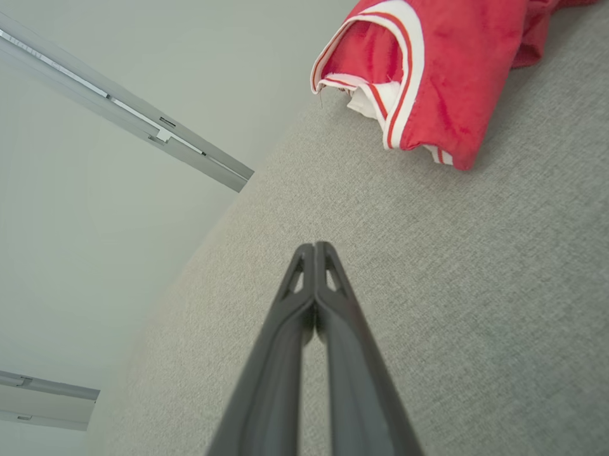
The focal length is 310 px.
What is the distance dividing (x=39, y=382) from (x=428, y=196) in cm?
136.9

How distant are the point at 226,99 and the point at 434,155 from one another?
61.5cm

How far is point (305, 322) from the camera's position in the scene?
0.255 feet

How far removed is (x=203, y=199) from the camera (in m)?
0.81

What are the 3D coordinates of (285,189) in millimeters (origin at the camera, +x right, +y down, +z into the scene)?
(-20, -41, 332)

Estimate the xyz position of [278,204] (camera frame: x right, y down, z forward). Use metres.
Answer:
(-0.027, -0.025, 0.327)

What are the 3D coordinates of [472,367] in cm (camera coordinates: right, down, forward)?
(7.4, 6.2, 13.7)

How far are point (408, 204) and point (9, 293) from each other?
106.8cm

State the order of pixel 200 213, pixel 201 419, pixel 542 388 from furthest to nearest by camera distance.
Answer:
pixel 200 213 → pixel 201 419 → pixel 542 388

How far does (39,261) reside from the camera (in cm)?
78.0

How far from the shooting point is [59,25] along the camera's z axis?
1.786 feet

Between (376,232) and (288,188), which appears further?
(288,188)

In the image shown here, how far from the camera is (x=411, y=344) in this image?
0.16 m

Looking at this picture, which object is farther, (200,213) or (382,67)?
(200,213)

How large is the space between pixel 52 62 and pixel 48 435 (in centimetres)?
115.9

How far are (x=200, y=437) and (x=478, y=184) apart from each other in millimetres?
287

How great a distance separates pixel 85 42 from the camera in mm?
569

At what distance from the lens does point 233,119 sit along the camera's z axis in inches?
28.43

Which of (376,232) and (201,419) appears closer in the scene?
(376,232)

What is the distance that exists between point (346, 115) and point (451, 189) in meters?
0.16

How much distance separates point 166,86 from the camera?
647mm

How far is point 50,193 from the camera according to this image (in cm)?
70.0

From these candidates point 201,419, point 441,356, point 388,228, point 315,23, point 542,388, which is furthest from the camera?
point 315,23
